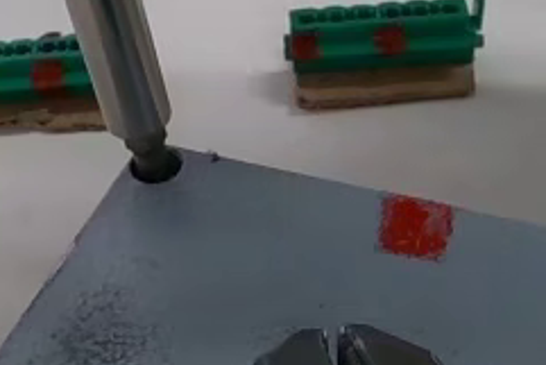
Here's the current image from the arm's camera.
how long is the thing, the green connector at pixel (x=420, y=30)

I'd put the green connector at pixel (x=420, y=30) at 4.9 cm.

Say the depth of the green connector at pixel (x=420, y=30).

I'd estimate 21.6 cm.

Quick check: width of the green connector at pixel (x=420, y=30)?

1.6 cm or so.

